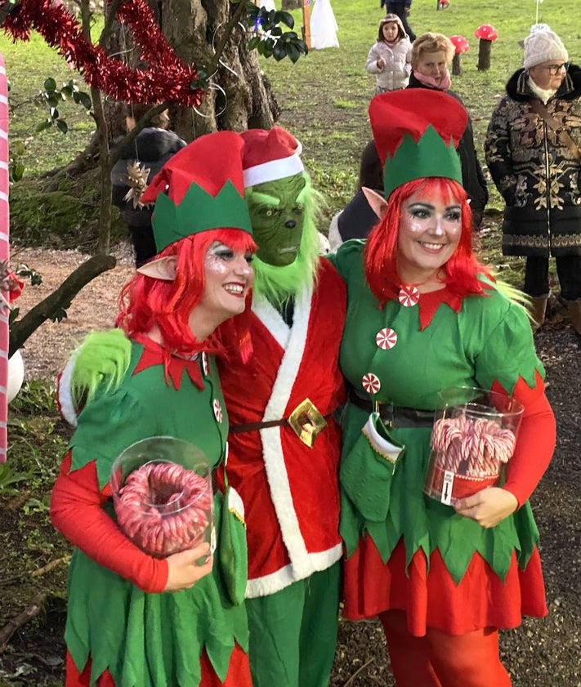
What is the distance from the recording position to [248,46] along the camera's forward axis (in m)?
2.91

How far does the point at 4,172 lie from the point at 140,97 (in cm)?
84

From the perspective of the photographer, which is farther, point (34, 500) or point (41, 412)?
point (41, 412)

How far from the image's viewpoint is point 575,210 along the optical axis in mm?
4914

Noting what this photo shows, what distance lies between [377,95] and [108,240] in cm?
133

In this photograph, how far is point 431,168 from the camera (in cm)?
207

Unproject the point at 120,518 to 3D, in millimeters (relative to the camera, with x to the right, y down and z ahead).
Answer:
(-318, 327, 1711)

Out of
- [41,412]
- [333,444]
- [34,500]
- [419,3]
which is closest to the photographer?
[333,444]

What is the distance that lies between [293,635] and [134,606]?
1.76ft

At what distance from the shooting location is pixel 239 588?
1944 mm

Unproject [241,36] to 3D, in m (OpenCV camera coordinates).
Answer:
(-0.34, -2.13, 6.35)

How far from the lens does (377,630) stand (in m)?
3.09

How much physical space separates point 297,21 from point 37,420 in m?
17.0

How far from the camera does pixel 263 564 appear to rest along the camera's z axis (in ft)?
7.13

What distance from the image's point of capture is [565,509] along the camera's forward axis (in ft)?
12.2

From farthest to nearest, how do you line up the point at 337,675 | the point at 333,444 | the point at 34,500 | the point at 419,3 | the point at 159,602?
the point at 419,3
the point at 34,500
the point at 337,675
the point at 333,444
the point at 159,602

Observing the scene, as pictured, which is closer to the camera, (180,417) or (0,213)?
(180,417)

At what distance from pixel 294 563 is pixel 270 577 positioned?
7cm

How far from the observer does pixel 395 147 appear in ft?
6.97

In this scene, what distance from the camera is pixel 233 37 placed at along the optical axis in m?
6.29

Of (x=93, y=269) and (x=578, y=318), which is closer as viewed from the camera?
(x=93, y=269)

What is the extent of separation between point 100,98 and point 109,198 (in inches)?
13.6

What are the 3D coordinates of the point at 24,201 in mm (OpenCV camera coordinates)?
(-2190, -1172, 7543)
